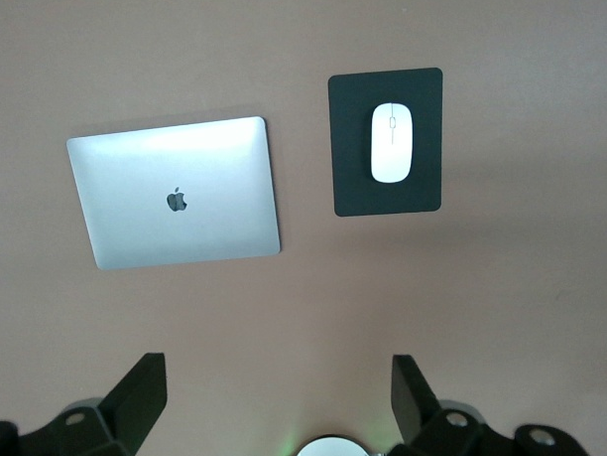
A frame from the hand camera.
- Does the camera see pixel <131, 74> from a shorter distance than pixel <73, 389>? Reply YES or NO.
- YES.
- Please report the distance between the lens and pixel <122, 228>. Tell me briefly.
- Estimated at 61.0 centimetres.
- what depth is pixel <508, 174> at
Tell me briefly.
- Depth: 58.1 centimetres.
